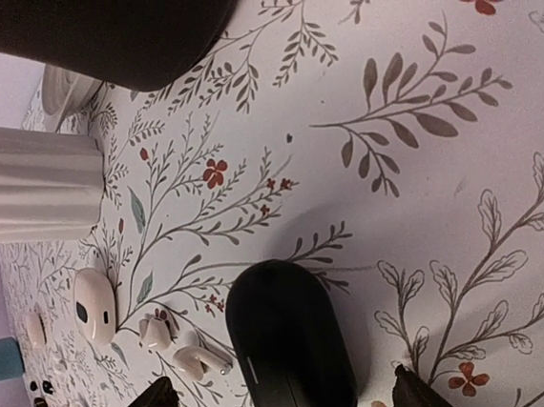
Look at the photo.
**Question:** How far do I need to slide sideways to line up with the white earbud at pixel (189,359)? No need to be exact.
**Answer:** About 0.04 metres left, I think.

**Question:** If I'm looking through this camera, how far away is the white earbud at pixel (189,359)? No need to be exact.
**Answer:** I'd say 0.14 metres.

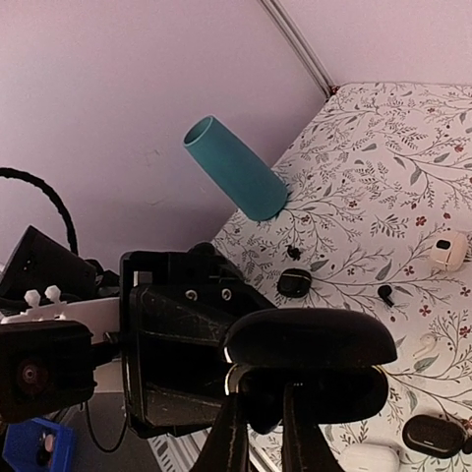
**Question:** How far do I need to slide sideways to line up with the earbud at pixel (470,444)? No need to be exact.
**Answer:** About 0.20 metres right, I think.

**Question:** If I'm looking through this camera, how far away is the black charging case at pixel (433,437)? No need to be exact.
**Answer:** I'd say 0.26 metres.

